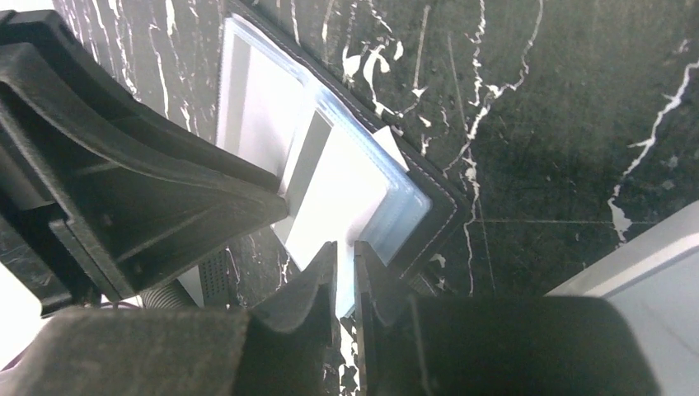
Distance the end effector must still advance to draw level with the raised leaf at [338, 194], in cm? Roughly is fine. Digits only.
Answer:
3
